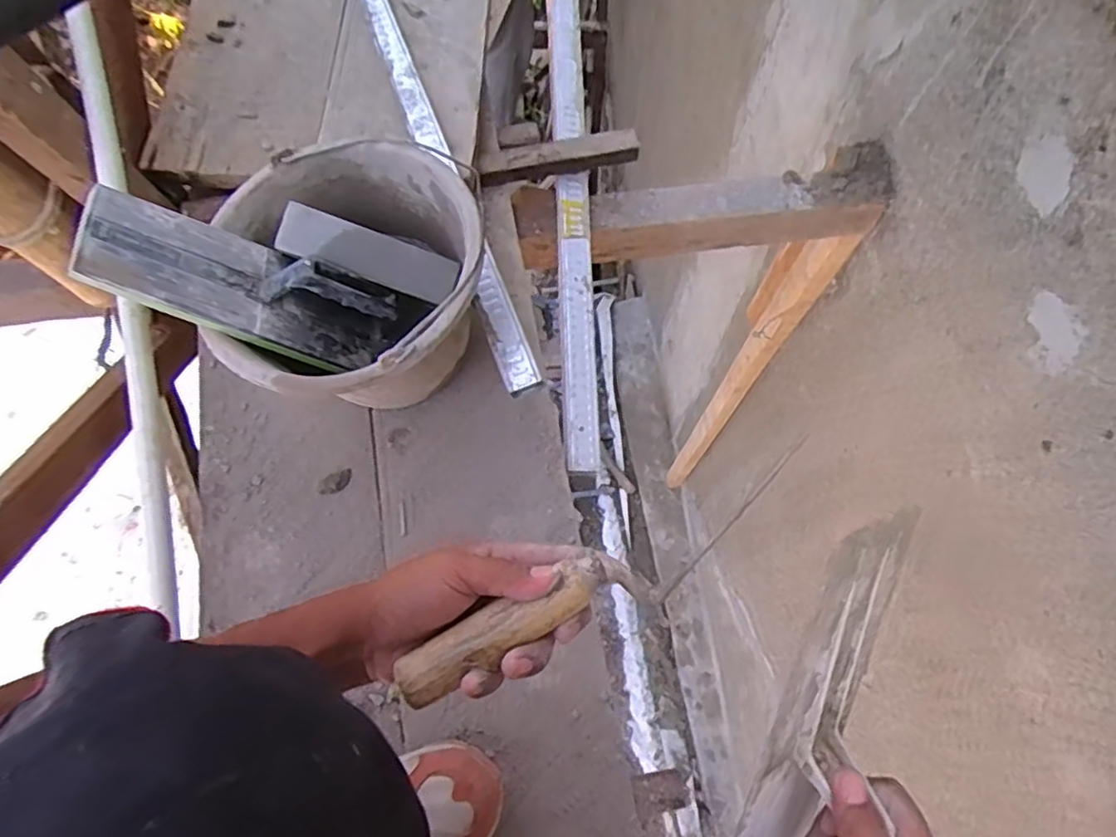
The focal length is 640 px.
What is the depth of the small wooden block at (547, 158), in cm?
77.3
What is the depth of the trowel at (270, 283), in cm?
56.3
